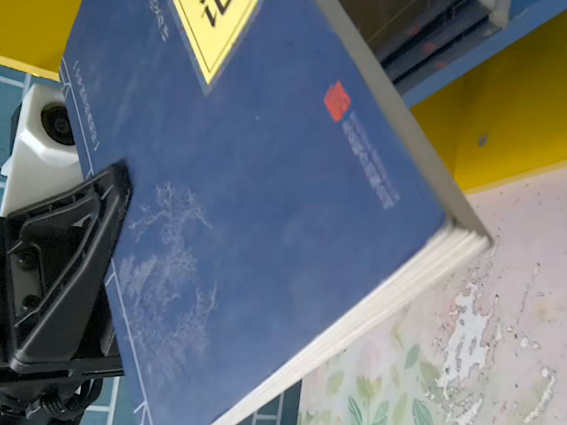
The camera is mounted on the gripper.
Q: Would pixel <200, 242> be more than 9.4 cm from the camera in this shot?
A: yes
Q: Would pixel <563, 106> be more than 20 cm from the camera in this shot?
A: yes
Q: Would pixel <536, 378> be more than 19 cm from the camera in this shot?
A: yes
Q: Would pixel <277, 207> be more than 8 cm from the camera in this shot?
A: yes
Q: Would pixel <127, 424> be more than 30 cm from the camera in this shot?
A: yes
Q: Would pixel <181, 403> be more than 6.2 cm from the camera in this shot?
A: yes
Q: Where along the depth axis is pixel <534, 423>, counting from the camera?
A: 28.0 cm
Q: Tell me how far it is between pixel <200, 242> and pixel <277, 207>.
A: 3.5 cm
